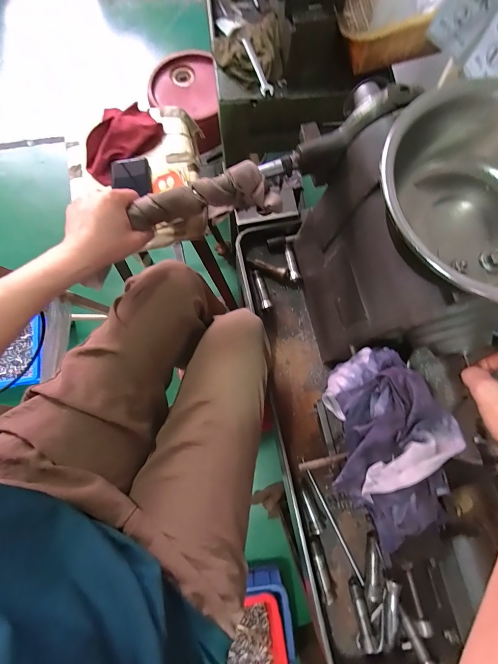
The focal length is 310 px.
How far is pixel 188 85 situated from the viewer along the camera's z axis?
3.627 ft

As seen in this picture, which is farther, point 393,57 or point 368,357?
point 393,57

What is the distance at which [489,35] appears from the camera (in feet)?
1.216

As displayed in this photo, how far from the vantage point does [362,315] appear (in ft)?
1.256

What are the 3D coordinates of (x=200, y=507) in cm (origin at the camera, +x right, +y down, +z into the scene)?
(-5.3, 19.4, 34.5)

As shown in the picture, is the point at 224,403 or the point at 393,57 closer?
the point at 224,403

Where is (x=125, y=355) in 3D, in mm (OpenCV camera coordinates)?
(-147, 28, 373)

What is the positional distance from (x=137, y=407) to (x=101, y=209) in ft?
0.752

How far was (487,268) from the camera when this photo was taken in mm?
276

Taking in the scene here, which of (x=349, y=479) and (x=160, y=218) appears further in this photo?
(x=160, y=218)

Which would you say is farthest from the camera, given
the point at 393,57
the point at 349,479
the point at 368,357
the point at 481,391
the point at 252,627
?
the point at 252,627

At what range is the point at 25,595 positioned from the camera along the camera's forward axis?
232 mm

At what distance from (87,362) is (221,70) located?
2.108ft

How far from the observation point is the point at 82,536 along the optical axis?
0.968 ft

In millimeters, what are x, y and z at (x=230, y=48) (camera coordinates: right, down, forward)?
(-37, -569, 627)

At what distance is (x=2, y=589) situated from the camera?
0.226 metres

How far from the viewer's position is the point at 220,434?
0.363 meters

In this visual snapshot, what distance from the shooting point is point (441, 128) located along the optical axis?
0.817 feet

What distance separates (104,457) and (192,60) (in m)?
1.288

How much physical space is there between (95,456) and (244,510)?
0.186m

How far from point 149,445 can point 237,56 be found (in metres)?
0.717

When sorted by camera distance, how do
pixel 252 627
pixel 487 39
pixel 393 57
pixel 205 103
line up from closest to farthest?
pixel 487 39 → pixel 393 57 → pixel 252 627 → pixel 205 103

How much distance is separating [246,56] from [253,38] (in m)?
0.043
